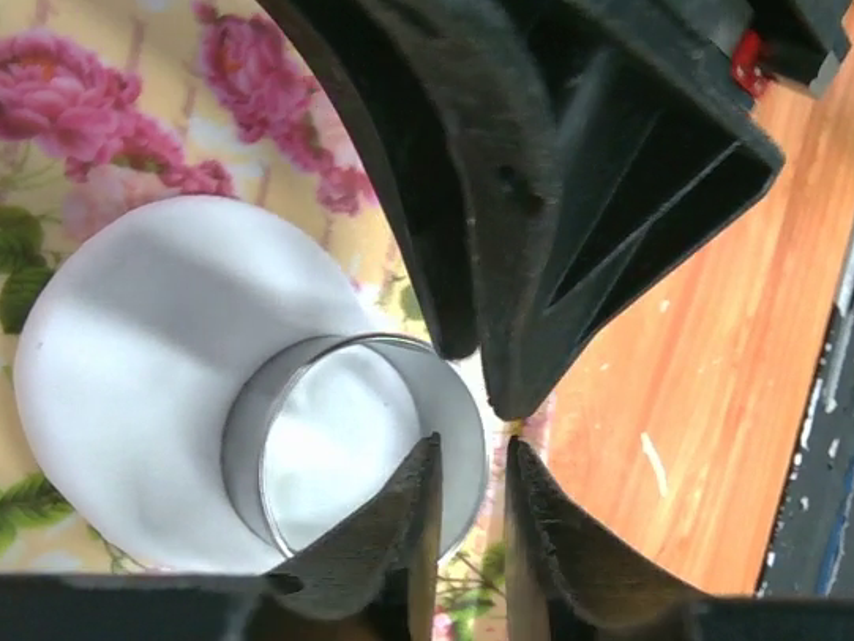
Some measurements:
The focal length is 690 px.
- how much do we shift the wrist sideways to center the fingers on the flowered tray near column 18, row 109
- left by 4.2 in
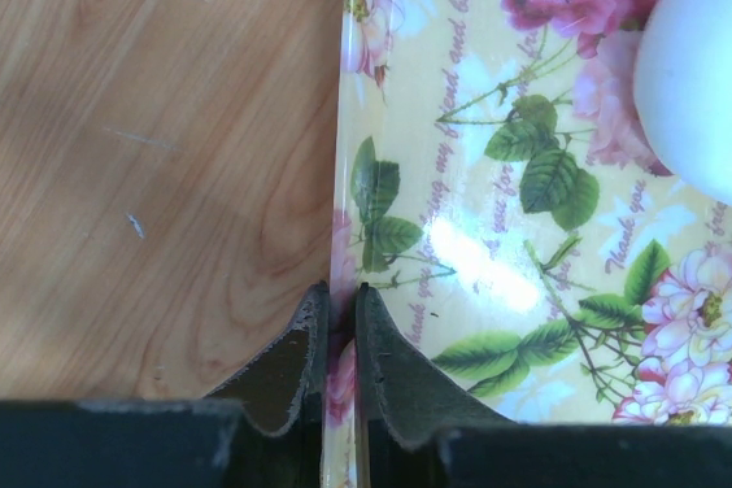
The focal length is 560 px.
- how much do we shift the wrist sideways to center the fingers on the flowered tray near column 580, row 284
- right by 2.5 in
